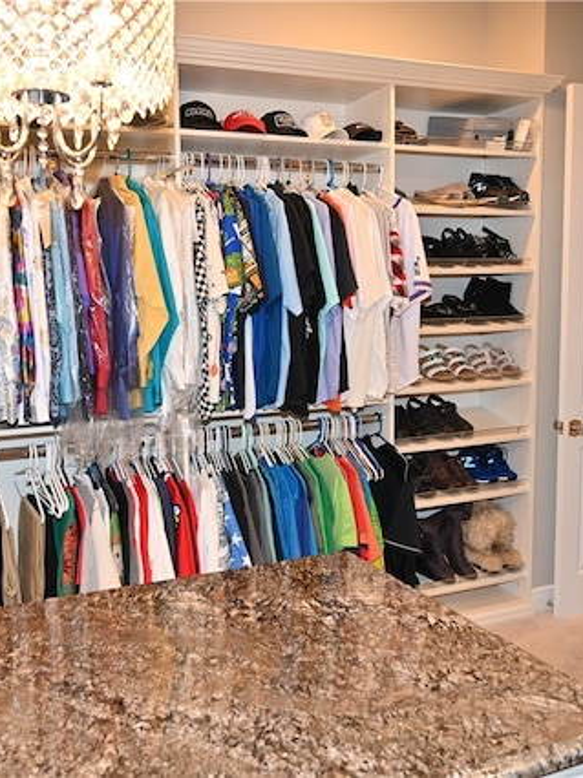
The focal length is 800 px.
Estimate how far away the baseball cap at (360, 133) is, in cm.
312.1
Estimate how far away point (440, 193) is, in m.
3.38
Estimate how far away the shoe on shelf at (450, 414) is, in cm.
350.2
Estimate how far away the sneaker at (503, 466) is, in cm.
362.7
